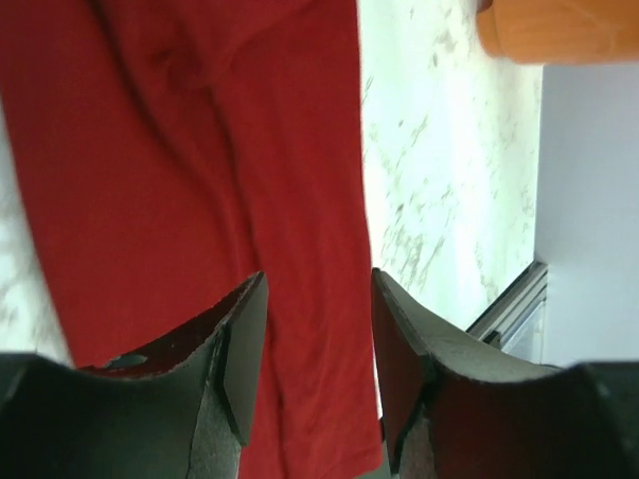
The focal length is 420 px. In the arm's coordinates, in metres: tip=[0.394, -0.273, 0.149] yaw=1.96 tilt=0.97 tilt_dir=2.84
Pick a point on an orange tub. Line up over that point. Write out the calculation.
Orange tub: at (569, 14)
Spot straight below the gripper: (165, 226)
Gap right in the image: about 0.345 m
Gap up in the image: about 0.164 m
Image right, in the arm's axes = (cos(yaw), sin(yaw)) = (cos(1.96), sin(1.96)) = (-0.379, 0.925)
Image up, in the arm's axes = (-sin(yaw), cos(yaw)) = (-0.925, -0.379)
Move = gap right * image right + gap up * image up = 0.345 * (-0.379, 0.925) + 0.164 * (-0.925, -0.379) = (-0.282, 0.257) m
Target = tip + move = (0.394, -0.273) + (-0.282, 0.257) = (0.112, -0.016) m
Distance to move = sqrt((-0.282)^2 + 0.257^2) = 0.382 m
Already lined up (within 0.02 m)? 0.382 >= 0.02, so no
